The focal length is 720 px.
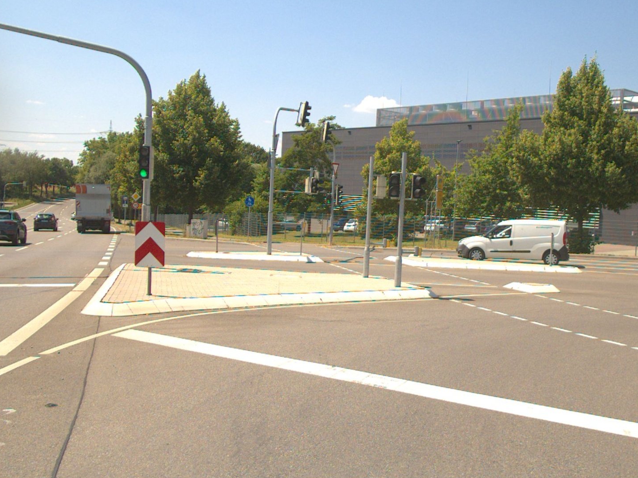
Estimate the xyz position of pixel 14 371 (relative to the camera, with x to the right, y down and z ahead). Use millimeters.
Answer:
(-3006, 1252, 7231)

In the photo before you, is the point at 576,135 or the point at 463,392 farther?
the point at 576,135

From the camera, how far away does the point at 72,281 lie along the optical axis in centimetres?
1642

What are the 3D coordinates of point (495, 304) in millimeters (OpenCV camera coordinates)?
(4001, 1401, 16046)

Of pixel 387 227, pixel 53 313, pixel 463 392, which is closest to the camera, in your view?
pixel 463 392

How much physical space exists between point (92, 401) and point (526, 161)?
34.4 meters

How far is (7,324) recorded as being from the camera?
10149 mm

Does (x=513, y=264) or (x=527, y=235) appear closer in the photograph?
(x=513, y=264)

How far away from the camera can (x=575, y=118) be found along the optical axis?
3645 cm

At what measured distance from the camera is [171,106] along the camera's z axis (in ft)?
170

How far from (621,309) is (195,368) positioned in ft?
38.9

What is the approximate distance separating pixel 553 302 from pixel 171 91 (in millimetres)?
41346

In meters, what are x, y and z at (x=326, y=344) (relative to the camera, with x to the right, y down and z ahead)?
(0.09, 1.29, 9.15)

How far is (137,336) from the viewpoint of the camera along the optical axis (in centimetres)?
932

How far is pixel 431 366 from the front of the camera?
8116 mm

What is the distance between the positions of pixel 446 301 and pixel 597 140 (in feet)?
76.1

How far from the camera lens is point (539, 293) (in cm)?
1884

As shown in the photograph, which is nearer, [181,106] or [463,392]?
[463,392]

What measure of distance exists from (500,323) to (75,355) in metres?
7.49

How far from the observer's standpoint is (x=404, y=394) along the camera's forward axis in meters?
6.61

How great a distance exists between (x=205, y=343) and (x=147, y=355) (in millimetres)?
965

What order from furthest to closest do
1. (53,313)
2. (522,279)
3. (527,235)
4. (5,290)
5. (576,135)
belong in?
(576,135)
(527,235)
(522,279)
(5,290)
(53,313)

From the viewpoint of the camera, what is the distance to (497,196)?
162ft
